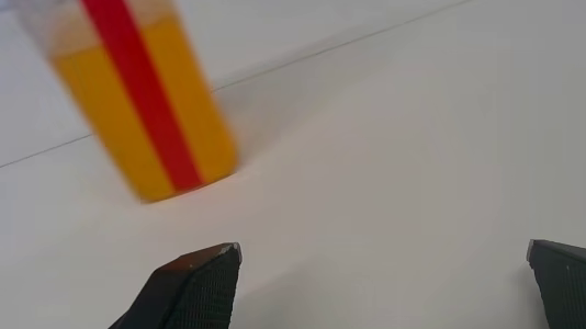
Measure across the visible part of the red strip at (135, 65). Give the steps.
Physical size ≈ 1.1 cm
Edge pixels: (120, 74), (149, 59)
Apparent size = √((149 - 120)² + (74 - 59)²) = 33 px
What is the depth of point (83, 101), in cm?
14.4
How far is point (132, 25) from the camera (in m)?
0.136
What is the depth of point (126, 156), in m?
0.158
